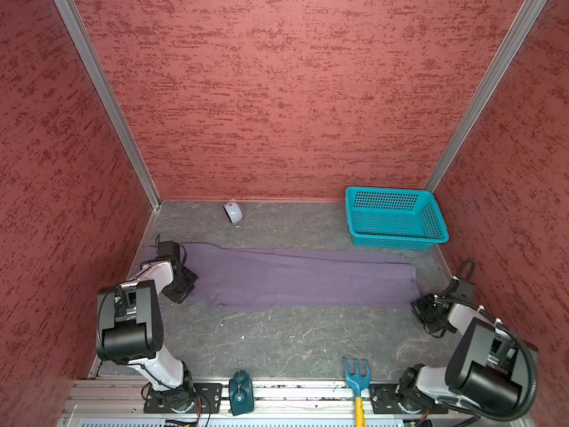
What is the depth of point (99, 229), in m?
0.889
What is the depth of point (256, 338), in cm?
86.4
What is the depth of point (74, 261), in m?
0.772
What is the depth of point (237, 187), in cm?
121.7
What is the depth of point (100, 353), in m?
0.460
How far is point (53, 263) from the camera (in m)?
0.697
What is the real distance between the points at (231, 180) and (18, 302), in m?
0.776
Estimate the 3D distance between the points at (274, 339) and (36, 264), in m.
0.649
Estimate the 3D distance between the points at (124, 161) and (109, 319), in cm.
74.8
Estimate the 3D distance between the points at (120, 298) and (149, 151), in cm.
73.9
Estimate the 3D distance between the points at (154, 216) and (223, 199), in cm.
31.8
